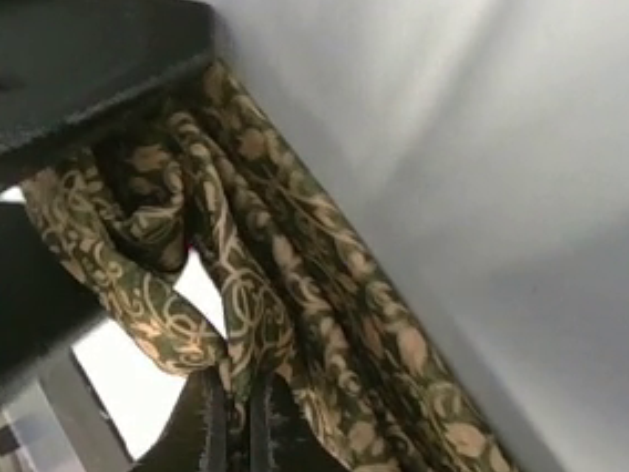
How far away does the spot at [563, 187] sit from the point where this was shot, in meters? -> It's roughly 0.098 meters from the lens.
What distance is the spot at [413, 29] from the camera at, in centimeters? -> Looks like 11.0 centimeters.
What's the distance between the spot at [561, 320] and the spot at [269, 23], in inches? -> About 2.6 inches, straight-line.
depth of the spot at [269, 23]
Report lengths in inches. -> Approximately 5.5 inches.
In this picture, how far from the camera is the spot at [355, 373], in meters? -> It's 0.139 meters away.
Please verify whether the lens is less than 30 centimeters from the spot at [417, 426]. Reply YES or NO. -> YES
